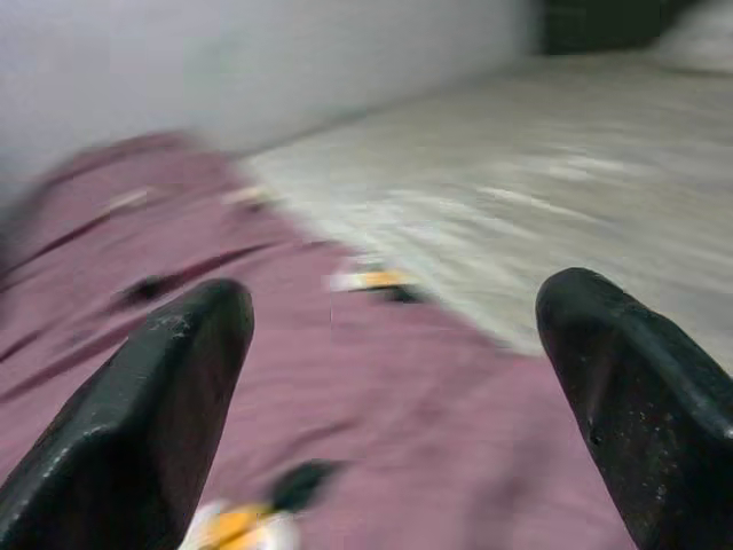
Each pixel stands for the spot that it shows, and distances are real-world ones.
Point column 214, row 252 and point column 377, row 481 sit about 45.9 cm from each other.
The scene depth at point column 674, row 515 is 6.2 cm.
In camera coordinates, point column 494, row 265 has a depth of 51.4 cm.
The range from the camera to point column 590, row 122 is 87.3 cm.
The distance from the camera to point column 377, row 481 comes out to 26.3 cm.
In the depth comparison of point column 214, row 252 and point column 463, row 510, the closer one is point column 463, row 510.
Point column 422, row 370 sits 34.2 cm from the camera.
